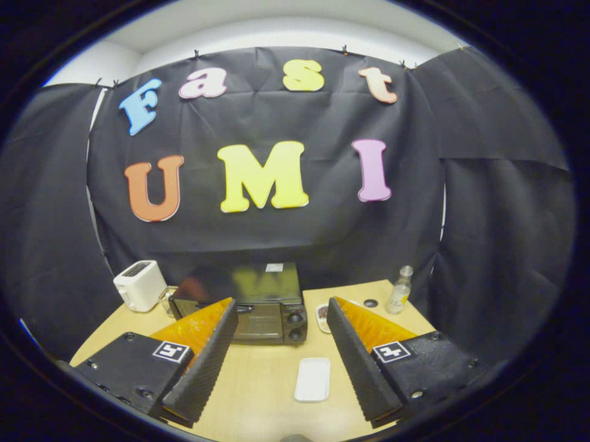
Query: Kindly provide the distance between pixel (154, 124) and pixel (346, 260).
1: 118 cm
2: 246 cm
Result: 1
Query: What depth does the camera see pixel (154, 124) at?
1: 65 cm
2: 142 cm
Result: 1
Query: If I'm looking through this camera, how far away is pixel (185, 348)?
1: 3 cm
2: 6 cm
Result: 2
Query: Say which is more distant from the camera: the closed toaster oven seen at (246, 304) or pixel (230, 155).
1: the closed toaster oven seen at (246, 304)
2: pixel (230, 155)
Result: 2
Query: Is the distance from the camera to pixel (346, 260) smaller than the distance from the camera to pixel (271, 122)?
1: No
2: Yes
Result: 1
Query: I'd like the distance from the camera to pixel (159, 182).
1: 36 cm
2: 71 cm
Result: 2
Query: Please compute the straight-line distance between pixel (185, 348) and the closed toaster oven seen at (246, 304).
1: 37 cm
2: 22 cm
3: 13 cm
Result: 1
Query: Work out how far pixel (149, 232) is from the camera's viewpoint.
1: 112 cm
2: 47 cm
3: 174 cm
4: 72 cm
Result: 4
